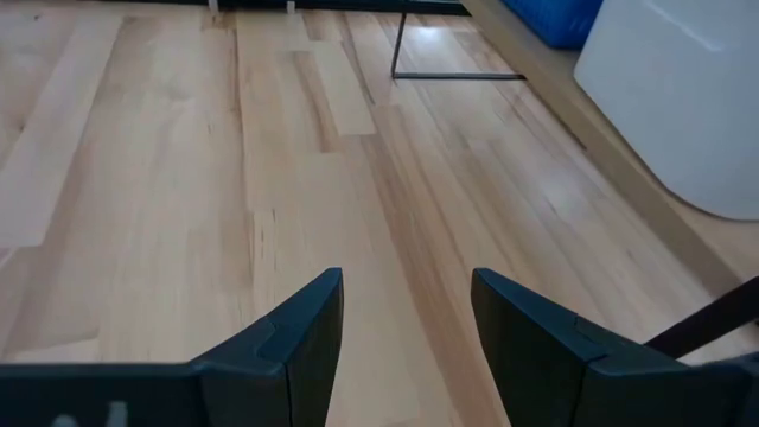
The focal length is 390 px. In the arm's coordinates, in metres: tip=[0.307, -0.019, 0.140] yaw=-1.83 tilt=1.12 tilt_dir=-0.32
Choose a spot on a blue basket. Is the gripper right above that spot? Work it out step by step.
Blue basket: pixel (560, 19)
Spot straight below the gripper: below the picture
Error right in the picture ≈ 0.094 m
Error up in the picture ≈ 0.178 m
Picture right, in the arm's axes = (cos(yaw), sin(yaw)) = (cos(-1.83), sin(-1.83)) = (-0.256, -0.967)
Picture up, in the arm's axes = (-sin(yaw), cos(yaw)) = (0.967, -0.256)
Move = error right × picture right + error up × picture up = 0.094 × (-0.256, -0.967) + 0.178 × (0.967, -0.256) = (0.148, -0.136) m
Goal = tip + move = (0.307, -0.019) + (0.148, -0.136) = (0.455, -0.155) m
Distance to move = √(0.148² + (-0.136)²) = 0.201 m
Lined up (within 0.02 m)? 0.201 ≥ 0.02, so no
